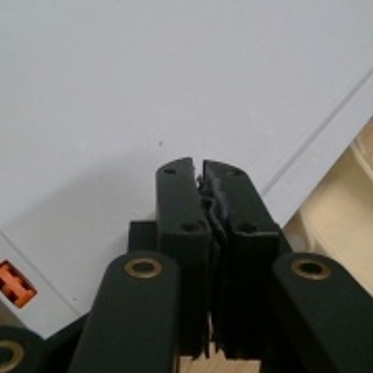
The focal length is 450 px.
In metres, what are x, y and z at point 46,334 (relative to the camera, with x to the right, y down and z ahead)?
(-0.028, 0.030, 0.088)

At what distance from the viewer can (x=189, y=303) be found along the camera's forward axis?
7.8cm

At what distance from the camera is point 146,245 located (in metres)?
0.09

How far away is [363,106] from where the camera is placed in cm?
15.4

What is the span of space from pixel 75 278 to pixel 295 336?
52 mm

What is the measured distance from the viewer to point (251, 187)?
3.69 inches

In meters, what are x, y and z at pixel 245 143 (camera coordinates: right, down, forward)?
(0.017, -0.012, 0.133)

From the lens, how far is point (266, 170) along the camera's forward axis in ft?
0.43

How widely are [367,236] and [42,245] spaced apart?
0.25 m

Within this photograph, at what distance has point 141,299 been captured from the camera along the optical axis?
0.208 feet

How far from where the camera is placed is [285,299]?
0.216ft

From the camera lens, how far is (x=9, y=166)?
0.10m

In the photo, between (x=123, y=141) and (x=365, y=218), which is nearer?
(x=123, y=141)

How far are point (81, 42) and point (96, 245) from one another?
62 mm

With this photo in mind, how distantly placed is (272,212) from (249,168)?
17mm

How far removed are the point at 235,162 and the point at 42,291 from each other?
6.4 centimetres

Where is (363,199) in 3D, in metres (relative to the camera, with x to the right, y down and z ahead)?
(0.113, 0.009, 0.297)

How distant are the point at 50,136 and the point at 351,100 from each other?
0.325 feet

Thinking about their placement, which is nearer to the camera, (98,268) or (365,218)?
(98,268)

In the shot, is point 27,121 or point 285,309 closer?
point 285,309

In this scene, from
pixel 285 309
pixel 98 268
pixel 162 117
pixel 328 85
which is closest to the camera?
pixel 285 309

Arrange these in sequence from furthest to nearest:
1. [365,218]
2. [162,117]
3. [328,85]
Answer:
[365,218] > [328,85] > [162,117]

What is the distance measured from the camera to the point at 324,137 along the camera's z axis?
0.465ft
